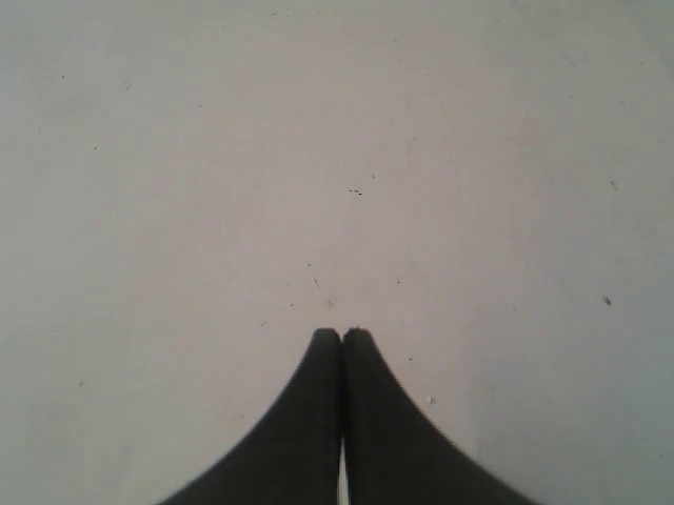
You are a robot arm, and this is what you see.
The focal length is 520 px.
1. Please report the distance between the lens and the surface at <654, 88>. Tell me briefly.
About 31.4 cm from the camera.
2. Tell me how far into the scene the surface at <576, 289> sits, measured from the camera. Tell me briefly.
23.5 cm, roughly.
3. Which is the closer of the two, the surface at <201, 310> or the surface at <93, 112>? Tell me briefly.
The surface at <201, 310> is the nearer one.
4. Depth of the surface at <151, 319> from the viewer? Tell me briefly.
It's about 26.6 cm away.
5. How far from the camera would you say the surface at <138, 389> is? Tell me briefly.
24.2 cm or so.
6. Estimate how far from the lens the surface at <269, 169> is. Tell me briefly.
32.8 cm.
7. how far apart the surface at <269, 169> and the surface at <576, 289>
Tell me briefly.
Straight line: 18.8 cm.
